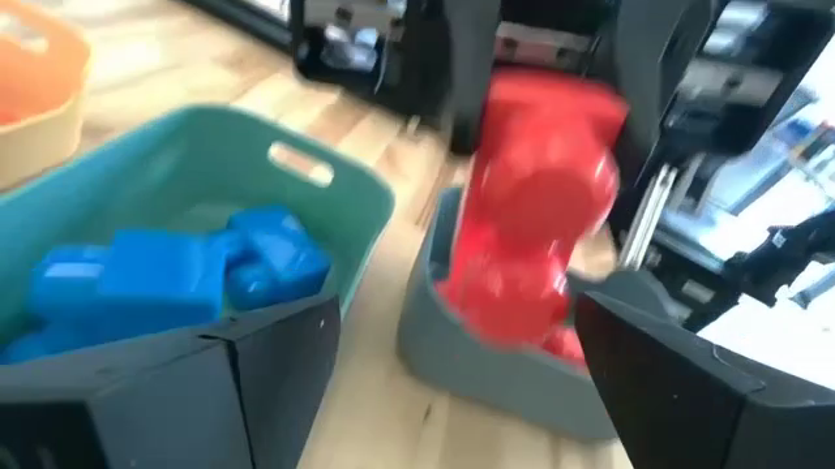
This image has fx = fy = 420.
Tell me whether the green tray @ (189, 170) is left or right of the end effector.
left

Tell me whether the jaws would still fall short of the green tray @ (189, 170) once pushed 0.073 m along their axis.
Yes.

